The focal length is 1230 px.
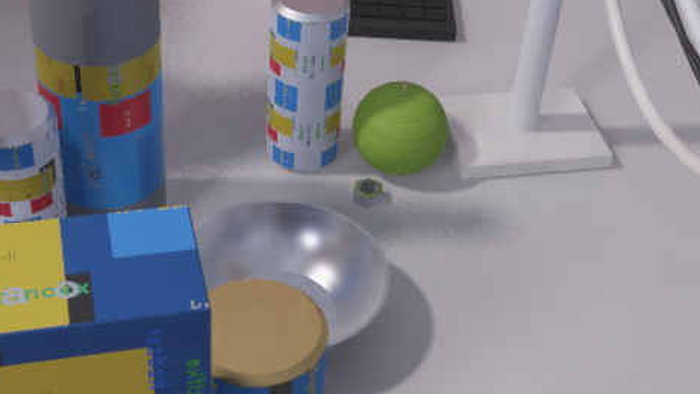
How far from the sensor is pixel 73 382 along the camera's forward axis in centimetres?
49.3

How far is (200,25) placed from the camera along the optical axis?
40.37 inches

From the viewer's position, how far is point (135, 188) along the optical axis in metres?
0.784

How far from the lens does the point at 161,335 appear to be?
1.600ft

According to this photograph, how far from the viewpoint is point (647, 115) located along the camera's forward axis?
708 mm

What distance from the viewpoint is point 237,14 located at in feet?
3.417

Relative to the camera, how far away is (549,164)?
90.2 centimetres

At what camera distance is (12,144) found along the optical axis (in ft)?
2.249
